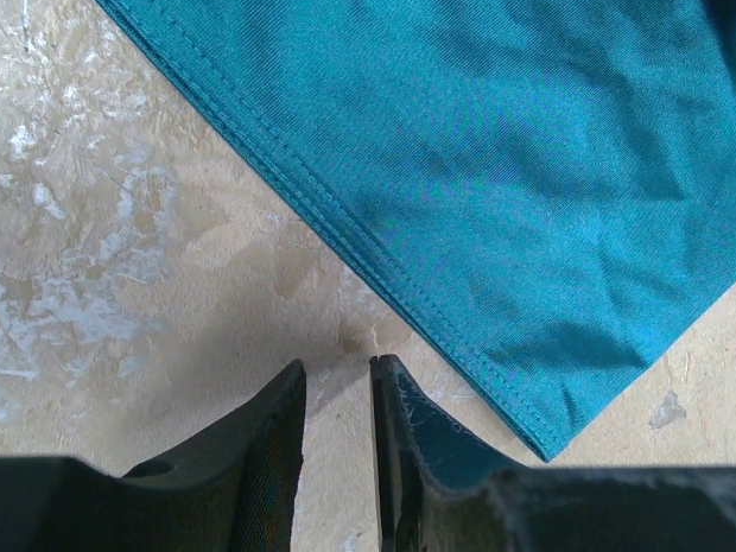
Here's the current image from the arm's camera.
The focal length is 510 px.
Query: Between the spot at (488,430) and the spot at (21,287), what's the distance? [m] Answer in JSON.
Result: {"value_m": 0.147}
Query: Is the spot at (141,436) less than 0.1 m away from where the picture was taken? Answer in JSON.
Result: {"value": false}
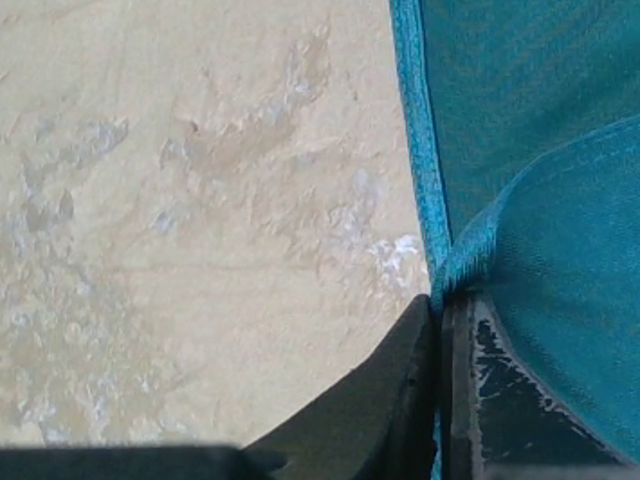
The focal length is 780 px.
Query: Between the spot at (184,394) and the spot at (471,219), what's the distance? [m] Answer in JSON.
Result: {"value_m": 0.118}
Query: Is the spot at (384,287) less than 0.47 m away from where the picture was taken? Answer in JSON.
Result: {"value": true}
